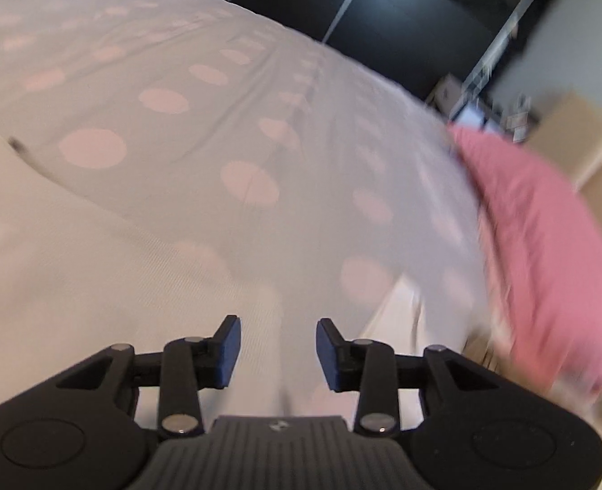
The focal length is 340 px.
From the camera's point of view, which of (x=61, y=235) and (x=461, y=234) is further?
(x=461, y=234)

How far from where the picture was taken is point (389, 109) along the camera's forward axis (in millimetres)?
847

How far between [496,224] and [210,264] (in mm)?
597

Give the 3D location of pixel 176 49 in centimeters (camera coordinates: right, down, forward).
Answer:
(-21.9, -35.3, 50.2)

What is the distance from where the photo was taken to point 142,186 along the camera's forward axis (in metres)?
0.282

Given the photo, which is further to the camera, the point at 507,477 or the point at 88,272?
the point at 88,272

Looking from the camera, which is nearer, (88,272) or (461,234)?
(88,272)

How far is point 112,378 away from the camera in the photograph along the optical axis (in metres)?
0.067

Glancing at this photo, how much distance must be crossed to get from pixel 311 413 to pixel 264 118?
40.1cm

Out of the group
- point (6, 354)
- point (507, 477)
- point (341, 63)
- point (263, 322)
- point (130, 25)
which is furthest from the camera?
point (341, 63)

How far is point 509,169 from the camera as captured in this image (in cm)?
66.7

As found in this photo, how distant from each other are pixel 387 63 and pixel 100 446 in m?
2.143

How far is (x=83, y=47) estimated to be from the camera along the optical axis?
1.247 ft

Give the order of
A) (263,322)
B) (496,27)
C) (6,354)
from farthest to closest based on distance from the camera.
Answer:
(496,27)
(263,322)
(6,354)

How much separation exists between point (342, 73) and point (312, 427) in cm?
97.1

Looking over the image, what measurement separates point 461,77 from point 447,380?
7.172 ft

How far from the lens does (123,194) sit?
0.870 ft

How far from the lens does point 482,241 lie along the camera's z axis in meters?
0.603

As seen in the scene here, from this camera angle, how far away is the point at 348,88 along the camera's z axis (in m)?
0.790

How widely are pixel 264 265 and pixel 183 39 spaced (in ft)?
1.736

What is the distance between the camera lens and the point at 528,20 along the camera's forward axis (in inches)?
53.65

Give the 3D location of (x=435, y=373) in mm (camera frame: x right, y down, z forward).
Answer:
(35, 33, 77)

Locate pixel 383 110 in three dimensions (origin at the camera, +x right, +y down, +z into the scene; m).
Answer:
(0.218, -0.350, 0.812)
